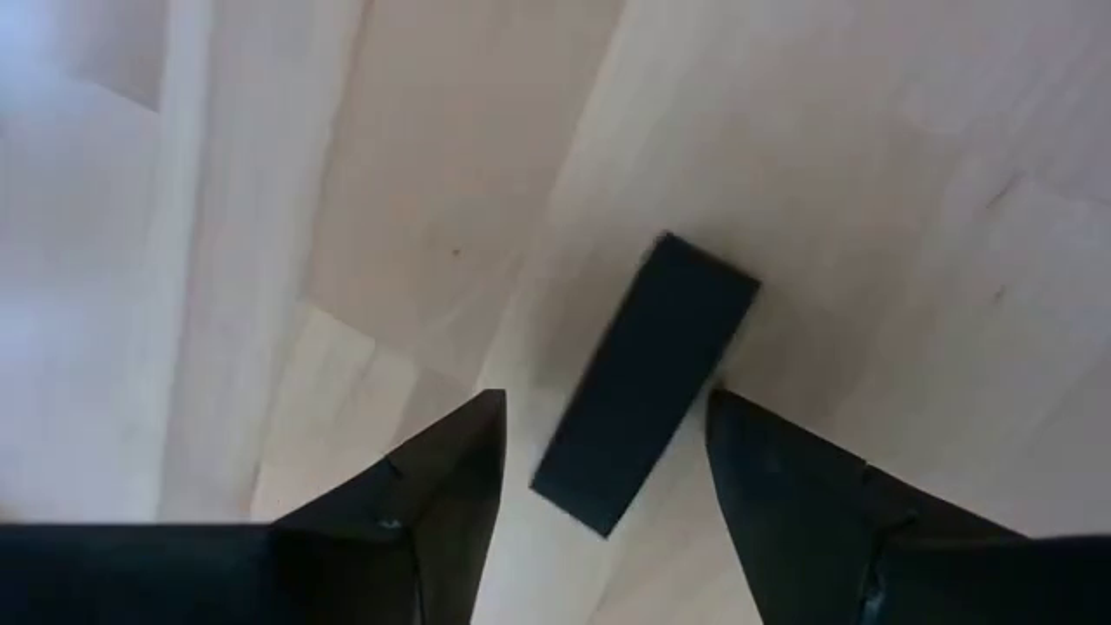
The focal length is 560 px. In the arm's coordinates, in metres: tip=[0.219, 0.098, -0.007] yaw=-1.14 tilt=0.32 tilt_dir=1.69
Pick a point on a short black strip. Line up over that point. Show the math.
Short black strip: at (643, 386)
Spot straight below the gripper: (612, 416)
Offset right in the image ≈ 0.006 m
Offset up in the image ≈ 0.007 m
Image right, in the arm's axes = (cos(yaw), sin(yaw)) = (cos(-1.14), sin(-1.14)) = (0.418, -0.909)
Image up, in the arm's axes = (-sin(yaw), cos(yaw)) = (0.909, 0.418)
Move = offset right × image right + offset up × image up = 0.006 × (0.418, -0.909) + 0.007 × (0.909, 0.418) = (0.009, -0.003) m
Goal = tip + move = (0.219, 0.098) + (0.009, -0.003) = (0.228, 0.095) m
Length of the move = √(0.009² + (-0.003)²) = 0.009 m
Lined up before the move (within 0.02 m)? 0.009 < 0.02, so yes
